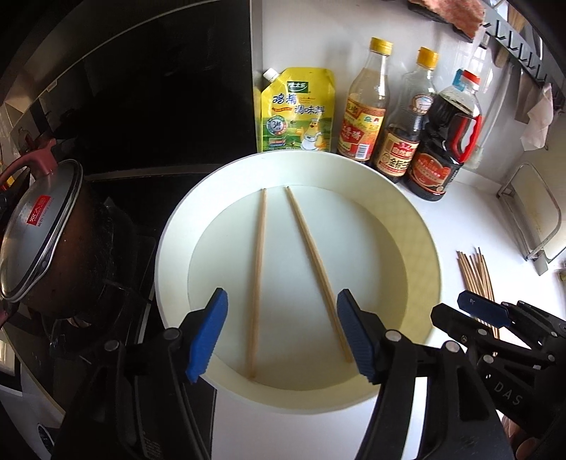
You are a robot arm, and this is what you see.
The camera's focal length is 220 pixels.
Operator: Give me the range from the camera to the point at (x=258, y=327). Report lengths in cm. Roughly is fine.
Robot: Roughly 20 centimeters.
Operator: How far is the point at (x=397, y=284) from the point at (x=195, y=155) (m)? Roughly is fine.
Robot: Just about 0.37 meters.
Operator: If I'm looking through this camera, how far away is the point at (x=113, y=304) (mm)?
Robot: I'd estimate 181 millimeters.
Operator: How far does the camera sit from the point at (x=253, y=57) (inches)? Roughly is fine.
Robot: Roughly 8 inches from the viewpoint.
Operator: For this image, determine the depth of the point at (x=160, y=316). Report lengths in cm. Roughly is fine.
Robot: It's 22 centimeters away.
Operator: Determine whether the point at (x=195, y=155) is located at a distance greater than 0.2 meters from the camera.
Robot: Yep.
